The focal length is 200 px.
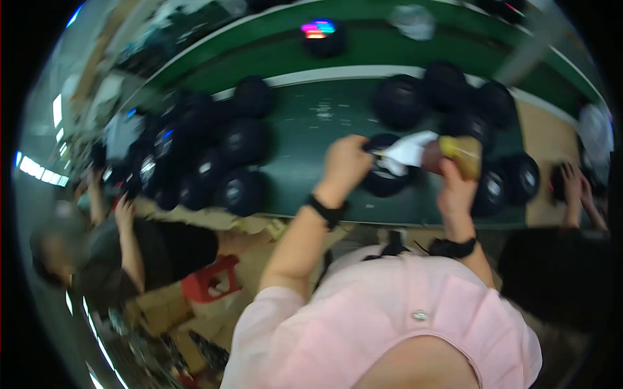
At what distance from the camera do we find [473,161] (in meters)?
0.230

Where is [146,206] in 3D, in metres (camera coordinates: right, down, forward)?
(-0.803, 0.045, 0.660)

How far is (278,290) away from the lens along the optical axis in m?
0.256

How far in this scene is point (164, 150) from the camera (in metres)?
0.436

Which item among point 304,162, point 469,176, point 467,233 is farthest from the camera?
point 304,162

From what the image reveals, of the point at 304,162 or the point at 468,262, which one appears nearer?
the point at 468,262

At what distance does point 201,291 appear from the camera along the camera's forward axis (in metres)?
1.138

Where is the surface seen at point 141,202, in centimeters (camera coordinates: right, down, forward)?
(-87.9, 2.8, 67.9)

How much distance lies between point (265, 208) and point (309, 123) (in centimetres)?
26.2

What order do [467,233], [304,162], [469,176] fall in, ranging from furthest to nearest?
[304,162] → [467,233] → [469,176]

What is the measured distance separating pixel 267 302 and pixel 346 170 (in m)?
0.240

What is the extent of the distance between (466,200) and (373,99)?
1.079 ft

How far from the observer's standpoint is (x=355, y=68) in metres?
0.432

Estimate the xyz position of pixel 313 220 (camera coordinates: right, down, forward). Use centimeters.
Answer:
(-1.2, 4.0, 32.5)

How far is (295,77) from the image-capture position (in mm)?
477

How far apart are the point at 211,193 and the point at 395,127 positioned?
0.560m

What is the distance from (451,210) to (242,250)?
1540 millimetres

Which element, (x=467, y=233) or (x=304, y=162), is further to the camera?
(x=304, y=162)

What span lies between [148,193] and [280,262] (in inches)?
30.37

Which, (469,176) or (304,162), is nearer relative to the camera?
(469,176)

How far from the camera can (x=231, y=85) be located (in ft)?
1.654

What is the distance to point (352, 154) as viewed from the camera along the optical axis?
1.115 feet

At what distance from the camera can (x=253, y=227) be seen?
4.682ft
